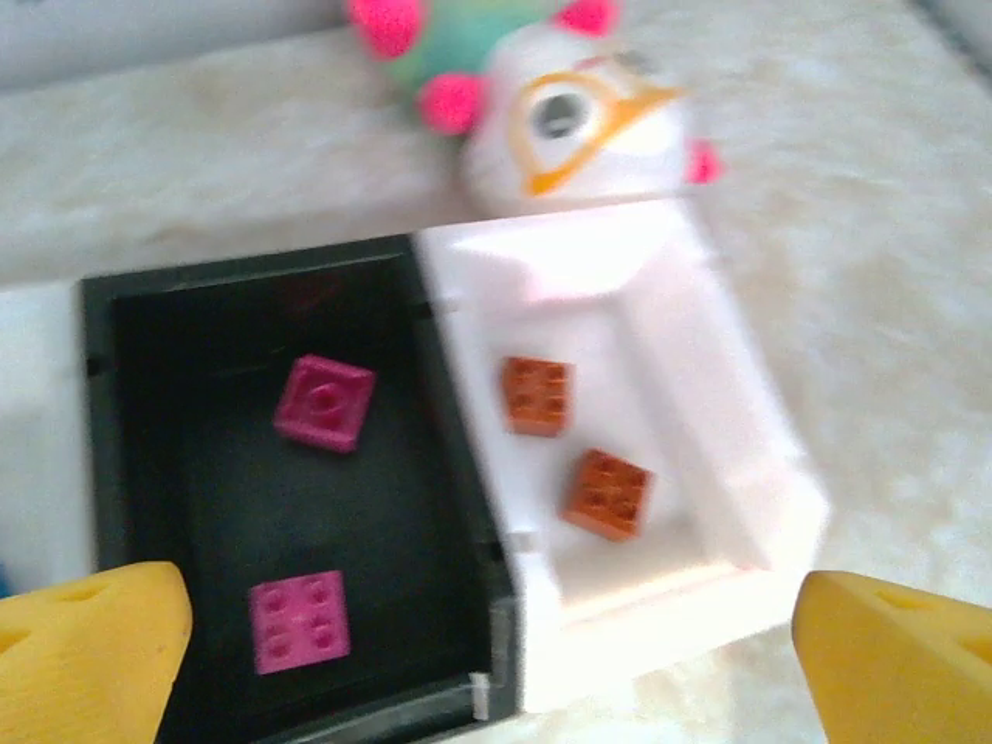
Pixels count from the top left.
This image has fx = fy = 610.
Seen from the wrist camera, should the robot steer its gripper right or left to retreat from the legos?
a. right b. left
a
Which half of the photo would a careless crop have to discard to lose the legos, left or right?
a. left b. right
a
